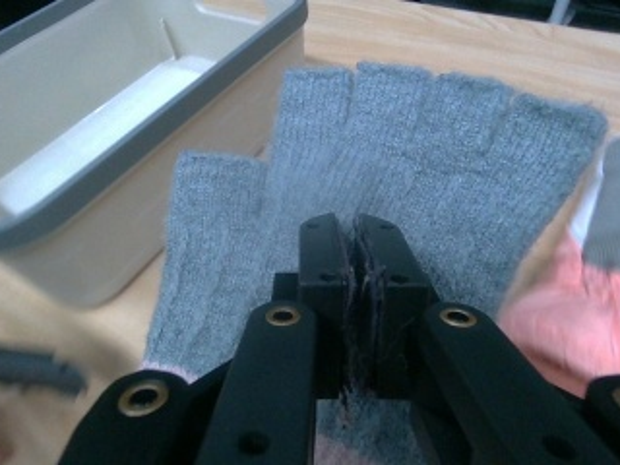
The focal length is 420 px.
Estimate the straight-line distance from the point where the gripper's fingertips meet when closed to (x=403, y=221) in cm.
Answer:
2.1

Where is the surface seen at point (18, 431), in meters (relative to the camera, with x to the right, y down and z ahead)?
(-0.152, 0.103, 0.215)

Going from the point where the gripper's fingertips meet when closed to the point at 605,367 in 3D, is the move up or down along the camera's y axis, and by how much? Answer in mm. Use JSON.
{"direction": "down", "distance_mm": 44}

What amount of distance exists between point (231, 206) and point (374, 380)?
65mm

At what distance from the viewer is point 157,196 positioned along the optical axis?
24.6 cm

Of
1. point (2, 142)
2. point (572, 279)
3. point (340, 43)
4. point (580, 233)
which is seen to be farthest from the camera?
point (340, 43)

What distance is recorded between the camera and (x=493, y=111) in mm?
112

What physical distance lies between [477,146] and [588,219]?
0.153 m

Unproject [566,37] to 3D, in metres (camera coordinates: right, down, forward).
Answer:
(0.228, -0.173, 0.374)

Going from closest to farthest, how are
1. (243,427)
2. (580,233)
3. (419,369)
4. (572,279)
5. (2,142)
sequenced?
1. (243,427)
2. (419,369)
3. (572,279)
4. (580,233)
5. (2,142)

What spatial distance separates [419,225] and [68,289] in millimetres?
205

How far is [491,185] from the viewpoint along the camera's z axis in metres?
0.108

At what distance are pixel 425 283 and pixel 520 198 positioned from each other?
4.7cm

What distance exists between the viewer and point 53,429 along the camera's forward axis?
0.214 meters

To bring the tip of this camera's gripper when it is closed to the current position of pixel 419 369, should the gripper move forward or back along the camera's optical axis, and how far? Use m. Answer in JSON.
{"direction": "back", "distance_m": 0.037}

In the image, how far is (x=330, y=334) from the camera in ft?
0.259

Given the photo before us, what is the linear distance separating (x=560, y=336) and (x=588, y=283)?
38mm

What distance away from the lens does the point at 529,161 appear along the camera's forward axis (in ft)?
0.355

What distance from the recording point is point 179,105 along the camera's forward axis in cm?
22.6

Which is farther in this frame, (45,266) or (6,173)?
(6,173)

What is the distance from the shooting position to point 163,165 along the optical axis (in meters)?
0.239

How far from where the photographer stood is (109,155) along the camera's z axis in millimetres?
203

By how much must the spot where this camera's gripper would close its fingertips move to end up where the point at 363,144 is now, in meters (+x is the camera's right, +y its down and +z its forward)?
(0.008, -0.031, 0.007)

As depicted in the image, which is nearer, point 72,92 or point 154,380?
point 154,380

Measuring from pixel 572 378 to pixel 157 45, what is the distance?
42.2 cm

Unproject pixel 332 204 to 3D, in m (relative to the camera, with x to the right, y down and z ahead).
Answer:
(0.006, -0.008, 0.114)

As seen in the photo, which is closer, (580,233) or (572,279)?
(572,279)
